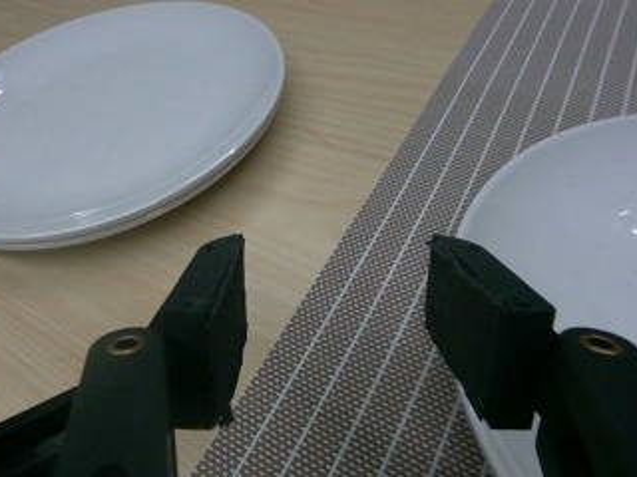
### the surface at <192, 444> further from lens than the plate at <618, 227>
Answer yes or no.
No

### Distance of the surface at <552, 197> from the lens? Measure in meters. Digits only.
0.175

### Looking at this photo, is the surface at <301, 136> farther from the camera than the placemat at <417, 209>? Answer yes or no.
Yes

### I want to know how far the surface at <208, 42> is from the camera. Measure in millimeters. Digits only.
273

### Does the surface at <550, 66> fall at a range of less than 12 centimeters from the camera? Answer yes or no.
No

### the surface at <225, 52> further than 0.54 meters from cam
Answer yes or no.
No

